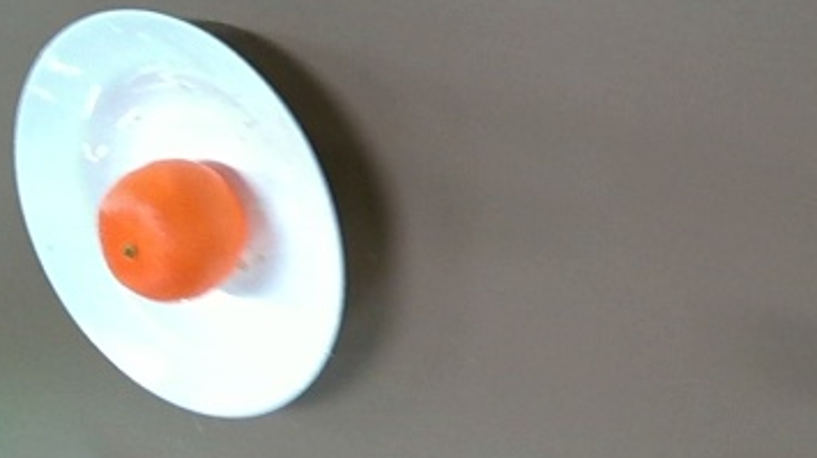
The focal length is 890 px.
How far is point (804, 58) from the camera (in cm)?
34.3
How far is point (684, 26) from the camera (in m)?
0.36
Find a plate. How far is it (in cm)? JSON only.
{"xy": [132, 90], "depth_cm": 47.5}
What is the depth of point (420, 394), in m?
0.48
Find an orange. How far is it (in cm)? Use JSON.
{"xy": [171, 219], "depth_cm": 43.6}
